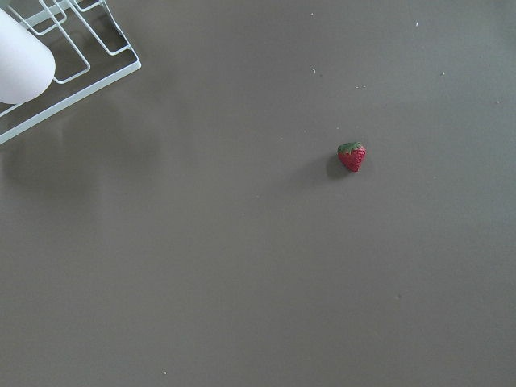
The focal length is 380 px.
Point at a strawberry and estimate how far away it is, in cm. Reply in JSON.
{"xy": [350, 152], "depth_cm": 44.4}
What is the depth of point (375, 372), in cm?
41.7
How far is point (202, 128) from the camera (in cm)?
47.0
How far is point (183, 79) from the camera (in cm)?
48.3
